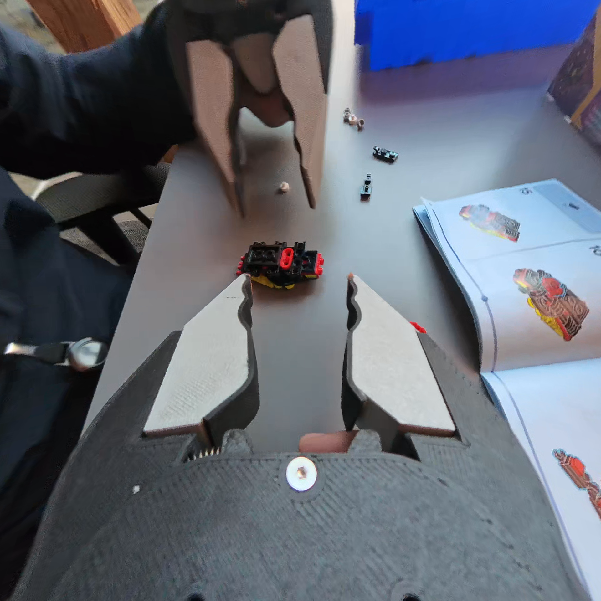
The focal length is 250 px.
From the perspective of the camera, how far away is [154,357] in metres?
0.08

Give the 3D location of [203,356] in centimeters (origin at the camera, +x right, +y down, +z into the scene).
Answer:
(-3.1, 1.8, 8.2)

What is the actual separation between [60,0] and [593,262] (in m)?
1.11

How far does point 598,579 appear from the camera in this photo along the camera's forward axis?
102 millimetres

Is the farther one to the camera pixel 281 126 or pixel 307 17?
pixel 281 126

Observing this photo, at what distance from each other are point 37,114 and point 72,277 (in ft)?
0.54

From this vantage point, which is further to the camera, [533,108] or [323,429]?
[533,108]

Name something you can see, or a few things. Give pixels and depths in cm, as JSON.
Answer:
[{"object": "blue box", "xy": [471, 29], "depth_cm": 23.5}]

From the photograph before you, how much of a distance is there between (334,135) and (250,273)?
177 millimetres

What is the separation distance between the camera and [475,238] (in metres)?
0.16

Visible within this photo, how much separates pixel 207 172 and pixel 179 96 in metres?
0.07

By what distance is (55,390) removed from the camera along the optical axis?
0.20m

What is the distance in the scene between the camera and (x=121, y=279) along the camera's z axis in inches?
11.87

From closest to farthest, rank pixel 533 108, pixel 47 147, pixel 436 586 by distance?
pixel 436 586 → pixel 533 108 → pixel 47 147

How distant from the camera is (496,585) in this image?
0.04 meters

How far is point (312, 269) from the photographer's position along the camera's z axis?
0.17 meters

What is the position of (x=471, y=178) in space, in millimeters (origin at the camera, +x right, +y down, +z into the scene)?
(135, -96, 199)

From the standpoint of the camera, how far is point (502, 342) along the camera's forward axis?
0.439 feet
